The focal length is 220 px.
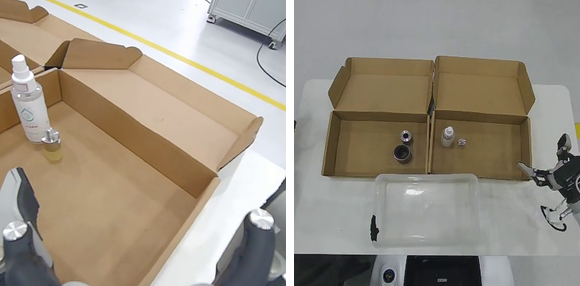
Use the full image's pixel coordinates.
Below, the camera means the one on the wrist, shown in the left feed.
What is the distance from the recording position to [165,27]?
2.393m

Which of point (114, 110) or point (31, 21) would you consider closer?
point (114, 110)

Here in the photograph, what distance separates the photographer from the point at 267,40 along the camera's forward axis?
102.08 inches

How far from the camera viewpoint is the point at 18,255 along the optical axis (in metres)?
0.074

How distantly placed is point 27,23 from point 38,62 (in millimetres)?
338

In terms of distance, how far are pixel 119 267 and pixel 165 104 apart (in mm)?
310

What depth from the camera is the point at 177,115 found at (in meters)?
0.429

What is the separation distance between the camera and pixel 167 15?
2664mm

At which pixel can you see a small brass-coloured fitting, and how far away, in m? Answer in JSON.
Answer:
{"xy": [53, 146], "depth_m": 0.331}

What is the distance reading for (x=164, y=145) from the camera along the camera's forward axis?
0.340 metres

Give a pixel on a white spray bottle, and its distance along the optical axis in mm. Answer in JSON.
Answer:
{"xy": [28, 102], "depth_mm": 312}

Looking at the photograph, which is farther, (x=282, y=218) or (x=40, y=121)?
(x=40, y=121)

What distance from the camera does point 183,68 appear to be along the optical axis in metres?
1.818

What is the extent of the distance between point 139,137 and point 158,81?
233 millimetres

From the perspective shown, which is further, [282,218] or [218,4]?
[218,4]

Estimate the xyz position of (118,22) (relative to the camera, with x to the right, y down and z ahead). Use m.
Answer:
(-0.245, -1.187, 2.244)

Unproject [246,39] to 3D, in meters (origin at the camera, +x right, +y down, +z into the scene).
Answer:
(1.178, -1.189, 2.530)

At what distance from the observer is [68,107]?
0.439m

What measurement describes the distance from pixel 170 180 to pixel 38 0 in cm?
274.0
